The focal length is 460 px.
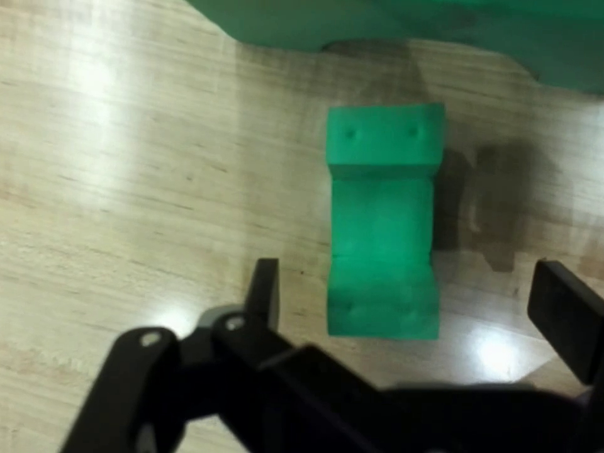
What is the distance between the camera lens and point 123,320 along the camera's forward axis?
0.21 metres

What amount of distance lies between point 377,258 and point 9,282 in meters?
0.17

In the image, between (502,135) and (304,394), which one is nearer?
(304,394)

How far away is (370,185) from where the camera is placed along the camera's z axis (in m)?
0.16

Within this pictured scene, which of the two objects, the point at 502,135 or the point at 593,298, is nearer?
the point at 593,298

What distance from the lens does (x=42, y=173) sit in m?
0.21

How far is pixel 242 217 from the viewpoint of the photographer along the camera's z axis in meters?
0.20

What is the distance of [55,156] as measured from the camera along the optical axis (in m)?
0.20

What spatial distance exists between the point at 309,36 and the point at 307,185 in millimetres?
58

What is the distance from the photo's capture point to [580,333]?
128 millimetres

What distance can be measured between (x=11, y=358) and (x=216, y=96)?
0.519 ft

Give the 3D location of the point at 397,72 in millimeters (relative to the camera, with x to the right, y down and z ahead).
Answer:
(37, -59, 176)

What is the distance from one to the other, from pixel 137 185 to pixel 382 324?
0.12m

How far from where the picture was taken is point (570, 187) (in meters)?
0.17

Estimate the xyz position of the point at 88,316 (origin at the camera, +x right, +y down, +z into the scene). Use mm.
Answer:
(-97, 41, 215)

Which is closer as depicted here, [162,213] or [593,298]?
[593,298]

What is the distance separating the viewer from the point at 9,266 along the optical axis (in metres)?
0.22
